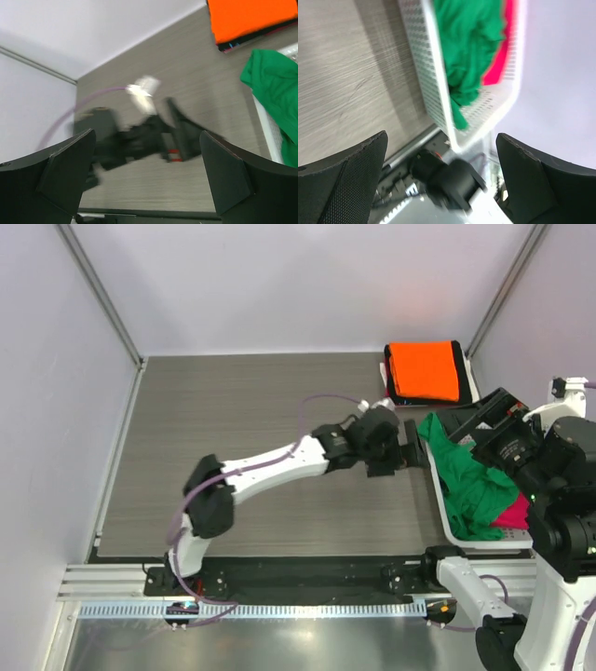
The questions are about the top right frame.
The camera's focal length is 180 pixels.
<question>What is the distance between pixel (474, 217) and pixel (539, 86), measured point to point?
a) 34.3 cm
b) 15.8 cm</question>
<answer>a) 34.3 cm</answer>
<question>Tell me if pixel (539, 86) is beyond 25 cm from the camera.
a) No
b) Yes</question>
<answer>b) Yes</answer>
<question>how far away is pixel (374, 147) from the camera in this shot
a) 31.6 cm
b) 12.0 cm
c) 51.2 cm
d) 19.5 cm</question>
<answer>b) 12.0 cm</answer>
<question>I'm wondering how far pixel (374, 147) is from pixel (487, 164).
a) 63.6 cm
b) 106.6 cm</question>
<answer>a) 63.6 cm</answer>
<question>Of pixel (354, 168) and pixel (474, 217), which one is farther from the camera?
a) pixel (474, 217)
b) pixel (354, 168)</question>
<answer>a) pixel (474, 217)</answer>
<question>please estimate depth for pixel (553, 15)
a) 20.2 cm
b) 36.5 cm
c) 11.1 cm
d) 6.2 cm</question>
<answer>b) 36.5 cm</answer>
